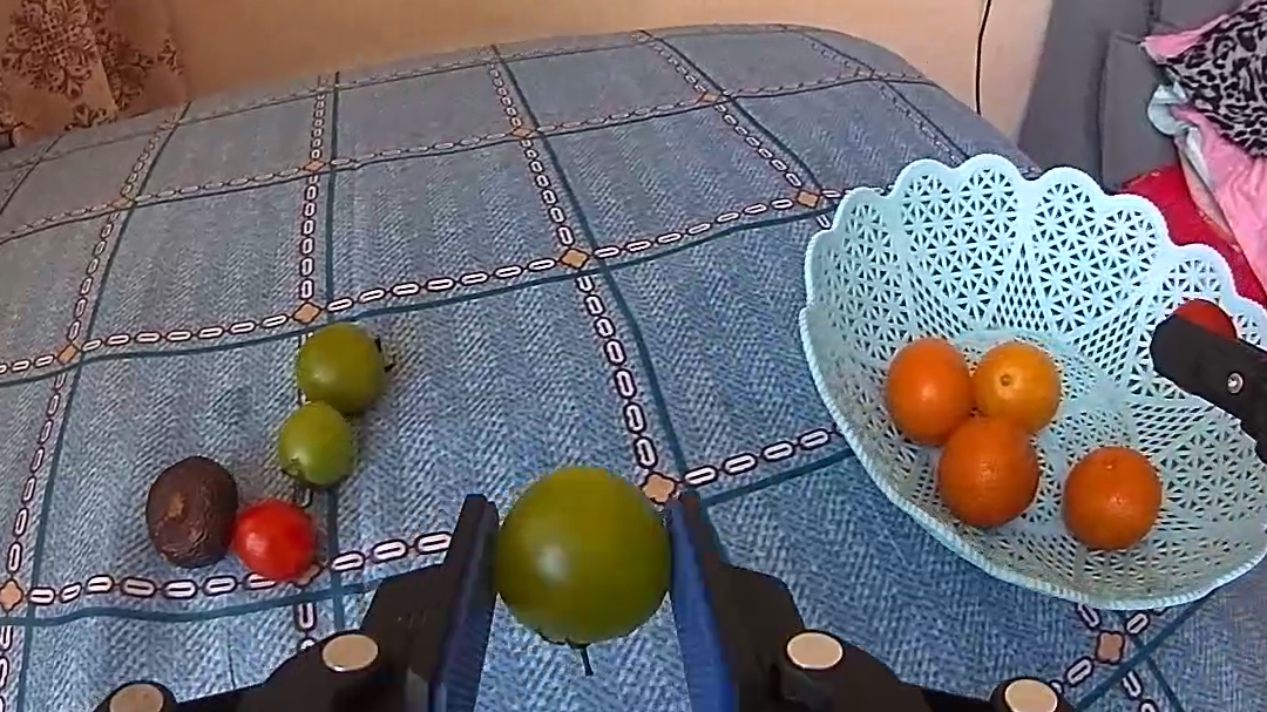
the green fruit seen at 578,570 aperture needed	1.1 inches.
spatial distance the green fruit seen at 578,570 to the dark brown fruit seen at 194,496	6.7 inches.
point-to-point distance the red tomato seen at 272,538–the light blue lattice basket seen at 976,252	12.4 inches.
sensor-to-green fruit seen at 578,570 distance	4.1 inches.
